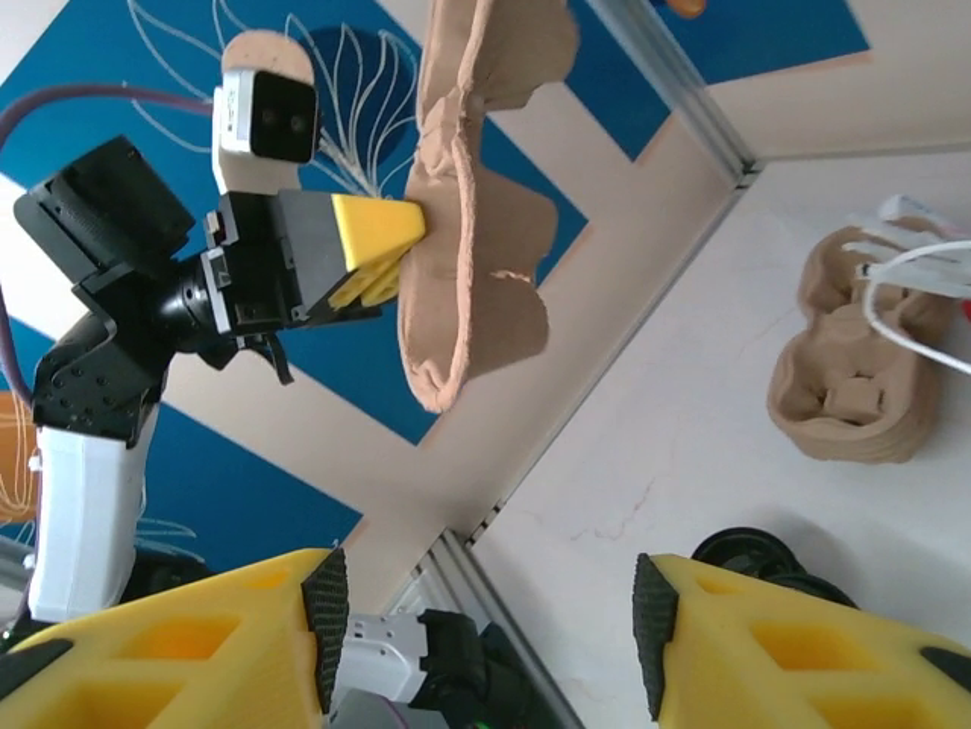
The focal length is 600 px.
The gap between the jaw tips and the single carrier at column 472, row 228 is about 13 centimetres.
